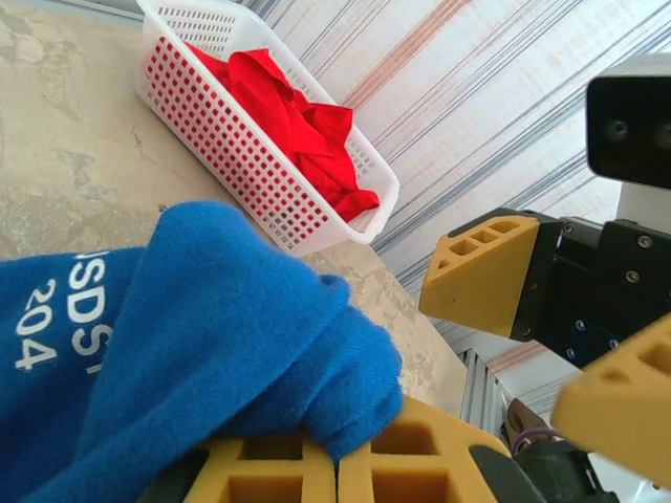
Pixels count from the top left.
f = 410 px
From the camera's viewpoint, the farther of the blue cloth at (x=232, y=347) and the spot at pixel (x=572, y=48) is the spot at pixel (x=572, y=48).
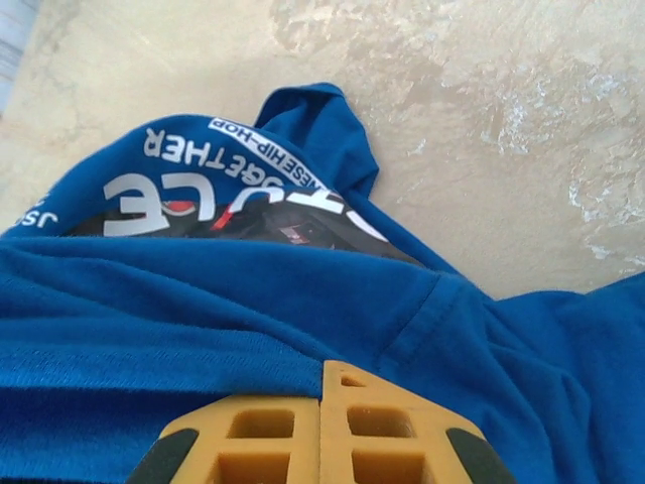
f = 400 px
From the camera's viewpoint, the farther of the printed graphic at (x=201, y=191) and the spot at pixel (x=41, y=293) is the printed graphic at (x=201, y=191).
